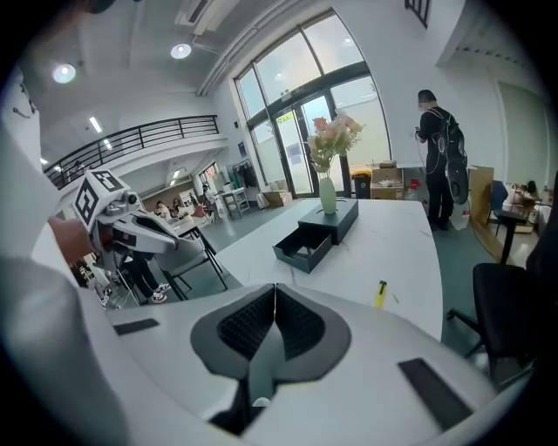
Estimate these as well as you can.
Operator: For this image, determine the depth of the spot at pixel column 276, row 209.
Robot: ~3.46 m
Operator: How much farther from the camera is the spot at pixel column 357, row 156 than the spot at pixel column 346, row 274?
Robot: ~2.12 m
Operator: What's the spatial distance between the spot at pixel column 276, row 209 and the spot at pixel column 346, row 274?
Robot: ~3.21 m
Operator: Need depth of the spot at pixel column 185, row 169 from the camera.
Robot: ~4.46 m
